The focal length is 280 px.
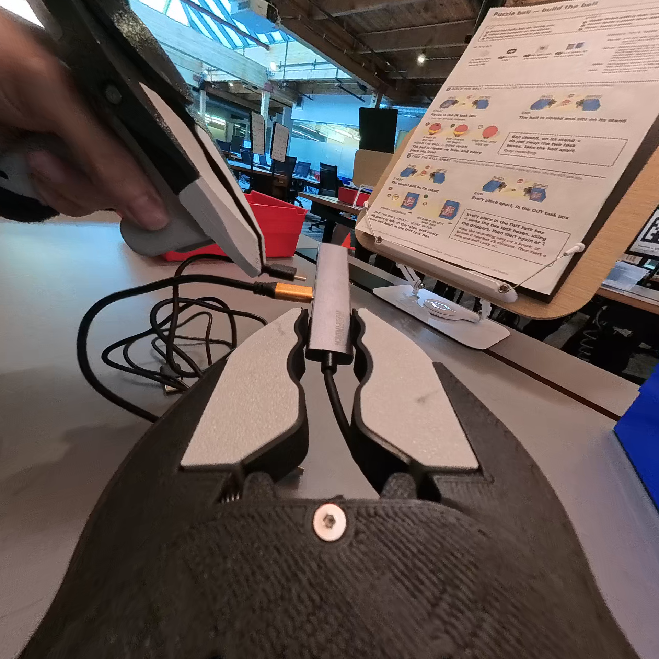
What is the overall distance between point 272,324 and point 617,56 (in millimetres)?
568

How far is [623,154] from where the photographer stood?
31.7cm

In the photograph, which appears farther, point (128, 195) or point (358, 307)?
point (358, 307)

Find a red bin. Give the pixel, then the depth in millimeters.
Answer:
[281,228], 554 millimeters

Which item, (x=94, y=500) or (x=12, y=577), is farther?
(x=94, y=500)

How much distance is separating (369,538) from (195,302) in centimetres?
26.0

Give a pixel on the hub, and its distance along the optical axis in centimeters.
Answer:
(330, 299), 14.9 centimeters

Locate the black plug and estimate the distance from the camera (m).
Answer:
[281, 272], 0.166 m

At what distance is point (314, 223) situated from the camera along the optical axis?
4897 mm

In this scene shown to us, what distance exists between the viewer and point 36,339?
0.236 metres

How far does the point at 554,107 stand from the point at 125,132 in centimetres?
50.3

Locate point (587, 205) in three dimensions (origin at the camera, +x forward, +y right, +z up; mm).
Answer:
(323, 302, 146)

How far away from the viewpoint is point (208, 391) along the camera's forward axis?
0.269 ft

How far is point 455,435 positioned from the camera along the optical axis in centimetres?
7.0

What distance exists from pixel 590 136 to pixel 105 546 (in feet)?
1.755

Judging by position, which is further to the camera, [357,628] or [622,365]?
[622,365]

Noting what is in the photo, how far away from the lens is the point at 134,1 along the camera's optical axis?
184.95 inches

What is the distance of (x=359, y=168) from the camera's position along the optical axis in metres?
1.992

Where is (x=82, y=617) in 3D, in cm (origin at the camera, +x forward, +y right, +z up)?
(4.3, -3.8, -4.4)

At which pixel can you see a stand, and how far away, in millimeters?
(439,312), 493 millimeters

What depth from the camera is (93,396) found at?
0.200 m
